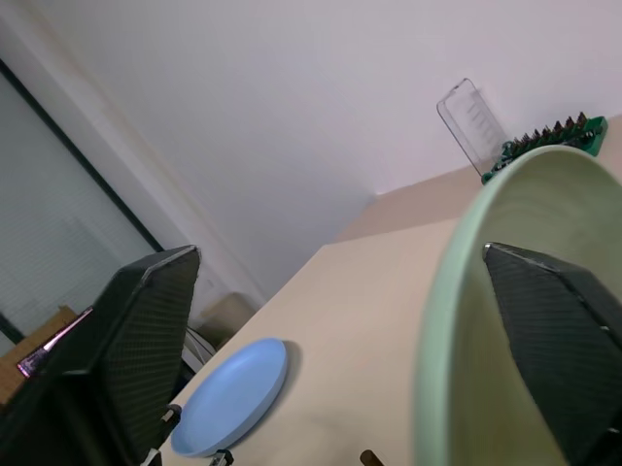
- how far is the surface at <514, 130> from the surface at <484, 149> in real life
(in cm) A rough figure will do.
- 6 cm.
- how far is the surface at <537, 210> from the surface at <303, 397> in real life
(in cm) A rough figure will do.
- 39 cm.
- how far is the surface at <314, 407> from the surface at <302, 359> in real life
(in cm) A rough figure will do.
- 11 cm.
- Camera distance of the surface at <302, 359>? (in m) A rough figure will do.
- 0.53 m.
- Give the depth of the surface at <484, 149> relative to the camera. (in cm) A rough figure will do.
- 66 cm.
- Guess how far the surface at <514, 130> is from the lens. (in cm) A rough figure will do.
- 65 cm.
